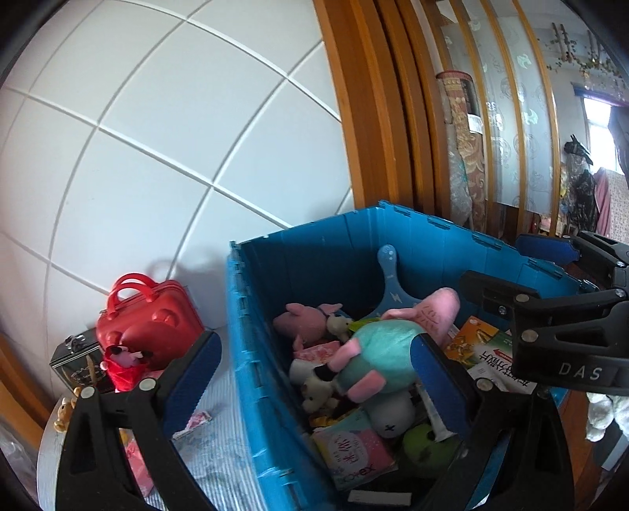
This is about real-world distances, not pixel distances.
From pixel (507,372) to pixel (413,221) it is 0.366 metres.
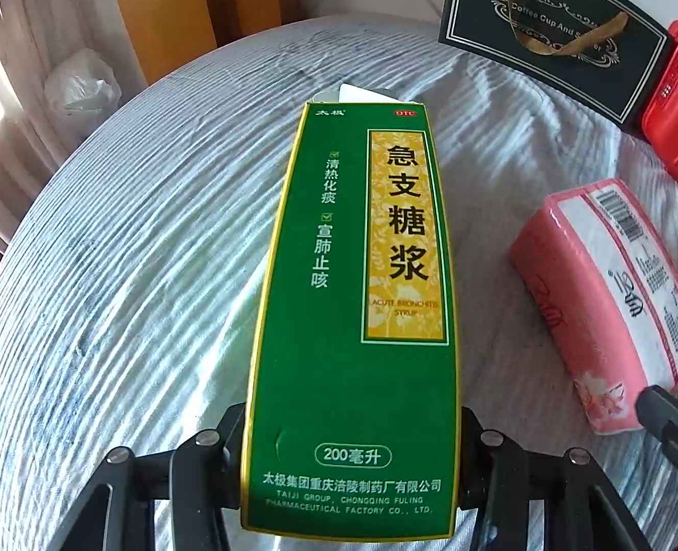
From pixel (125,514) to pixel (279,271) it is 0.075 metres.
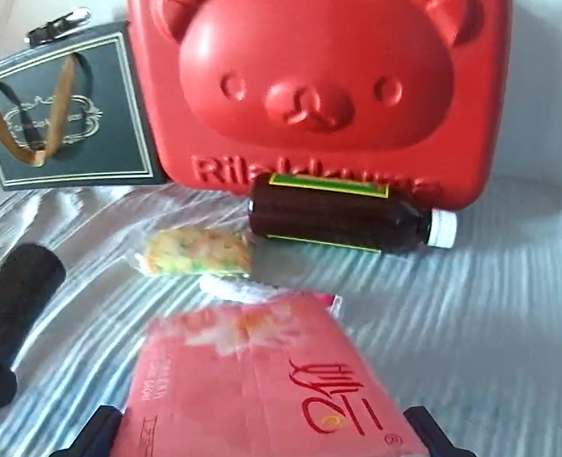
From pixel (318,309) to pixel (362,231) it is 0.111 metres.
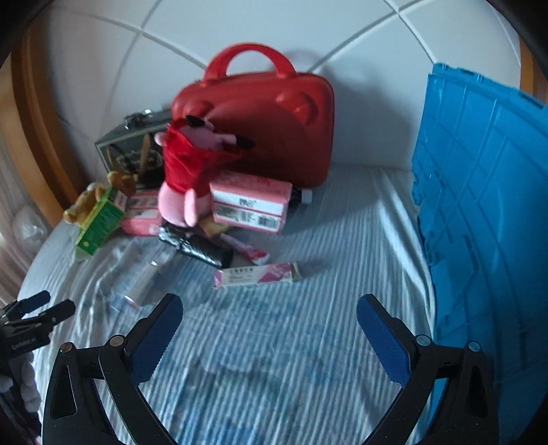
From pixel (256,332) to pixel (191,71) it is 0.540 metres.
